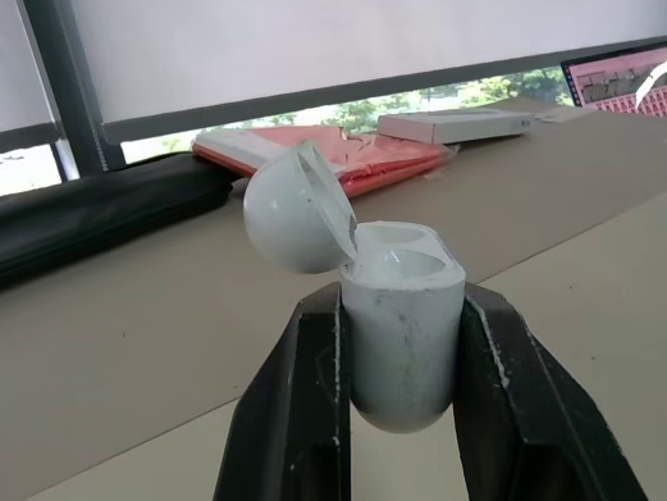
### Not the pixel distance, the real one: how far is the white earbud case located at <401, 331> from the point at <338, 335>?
0.9 centimeters

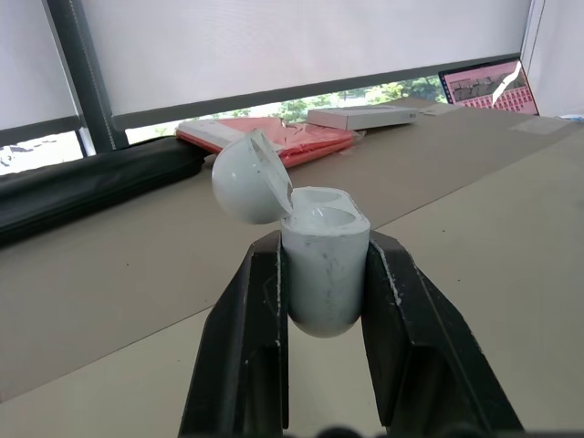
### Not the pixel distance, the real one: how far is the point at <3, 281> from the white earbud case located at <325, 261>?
30.8 centimeters

